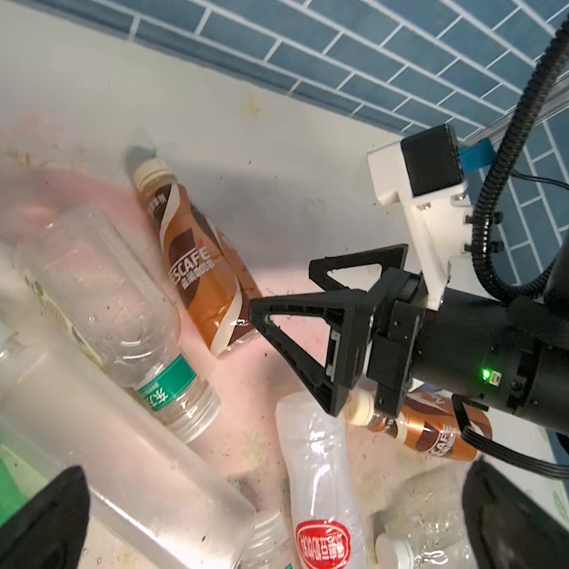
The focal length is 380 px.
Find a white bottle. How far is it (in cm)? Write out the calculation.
Location: (328, 522)
Opposite edges: (290, 487), (351, 477)
Apparent size = sqrt((351 - 290)^2 + (487 - 477)^2) = 62 px
Actual size: about 5.0 cm
Distance from the camera = focal length * actual size / apparent size = 380 * 5.0 / 62 = 30.6 cm
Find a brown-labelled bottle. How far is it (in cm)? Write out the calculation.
Location: (214, 283)
Opposite edges: (145, 161), (245, 340)
Apparent size = sqrt((245 - 145)^2 + (340 - 161)^2) = 205 px
Actual size: about 16.7 cm
Distance from the camera = focal length * actual size / apparent size = 380 * 16.7 / 205 = 31.0 cm
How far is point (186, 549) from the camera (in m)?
0.252
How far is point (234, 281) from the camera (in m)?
0.300
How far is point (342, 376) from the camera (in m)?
0.204
